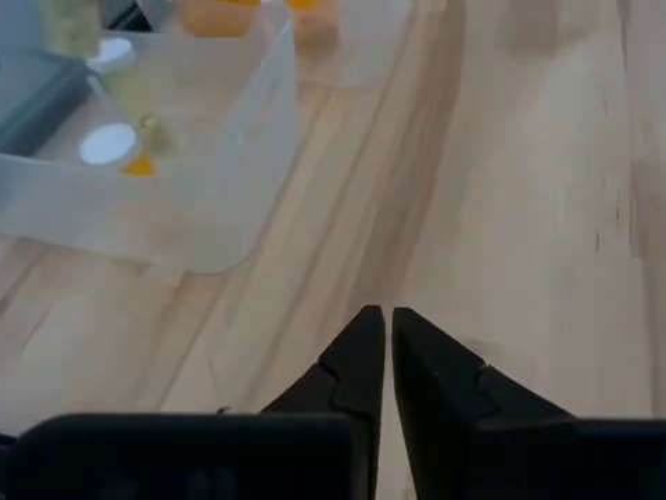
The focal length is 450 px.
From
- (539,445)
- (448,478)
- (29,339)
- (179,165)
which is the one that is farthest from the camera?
(179,165)

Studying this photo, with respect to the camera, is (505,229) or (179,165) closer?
(505,229)

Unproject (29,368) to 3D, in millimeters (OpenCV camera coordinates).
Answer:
(-148, 58, 224)

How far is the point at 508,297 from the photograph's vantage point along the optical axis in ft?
0.721

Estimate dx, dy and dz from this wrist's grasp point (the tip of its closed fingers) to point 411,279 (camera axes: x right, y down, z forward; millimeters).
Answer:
(26, -5, 123)

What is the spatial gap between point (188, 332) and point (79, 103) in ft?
0.739

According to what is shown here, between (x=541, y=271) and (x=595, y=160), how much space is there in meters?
0.093

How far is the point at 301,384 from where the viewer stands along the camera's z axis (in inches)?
2.69

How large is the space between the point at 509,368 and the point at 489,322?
0.078ft

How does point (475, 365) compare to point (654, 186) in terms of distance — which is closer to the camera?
point (475, 365)

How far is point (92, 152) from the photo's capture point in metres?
0.211

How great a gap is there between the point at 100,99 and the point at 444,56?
0.265 m

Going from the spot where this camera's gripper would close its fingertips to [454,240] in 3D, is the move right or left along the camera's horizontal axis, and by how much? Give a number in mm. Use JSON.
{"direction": "right", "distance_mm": 51}

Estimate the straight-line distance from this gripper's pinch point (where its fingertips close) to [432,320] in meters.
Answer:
0.114

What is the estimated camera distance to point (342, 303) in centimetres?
22.8

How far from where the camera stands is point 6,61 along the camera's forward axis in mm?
289

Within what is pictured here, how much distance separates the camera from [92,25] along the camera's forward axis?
207mm

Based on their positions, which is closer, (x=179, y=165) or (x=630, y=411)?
(x=630, y=411)

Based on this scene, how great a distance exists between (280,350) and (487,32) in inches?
11.88

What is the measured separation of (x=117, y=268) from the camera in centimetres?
25.5

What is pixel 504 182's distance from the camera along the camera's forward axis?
263 millimetres

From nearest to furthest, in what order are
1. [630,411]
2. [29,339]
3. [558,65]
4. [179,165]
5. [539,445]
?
1. [539,445]
2. [630,411]
3. [29,339]
4. [179,165]
5. [558,65]

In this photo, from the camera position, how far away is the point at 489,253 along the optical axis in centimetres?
23.6

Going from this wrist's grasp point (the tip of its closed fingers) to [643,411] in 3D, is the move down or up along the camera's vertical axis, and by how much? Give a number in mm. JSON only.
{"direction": "down", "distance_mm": 48}

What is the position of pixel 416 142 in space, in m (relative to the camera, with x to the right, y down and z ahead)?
(0.055, -0.070, 0.290)

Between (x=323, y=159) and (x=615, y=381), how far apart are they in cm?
20.0

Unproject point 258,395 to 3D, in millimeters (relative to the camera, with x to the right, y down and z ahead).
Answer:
(-33, 66, 205)
